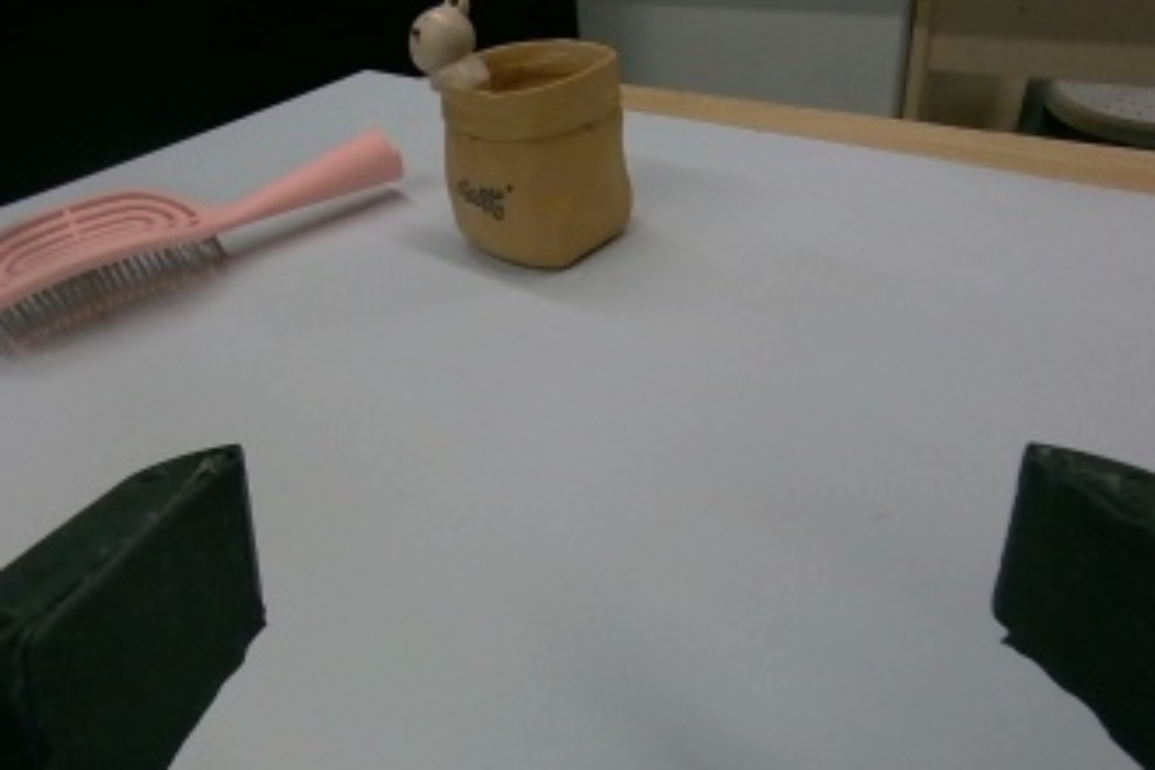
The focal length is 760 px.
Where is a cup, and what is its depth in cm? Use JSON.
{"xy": [537, 148], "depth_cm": 29.8}
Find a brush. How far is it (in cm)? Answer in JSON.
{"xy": [96, 246], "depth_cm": 35.2}
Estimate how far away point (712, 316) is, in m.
0.287
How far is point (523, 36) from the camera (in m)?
1.513
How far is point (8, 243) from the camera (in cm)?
35.8
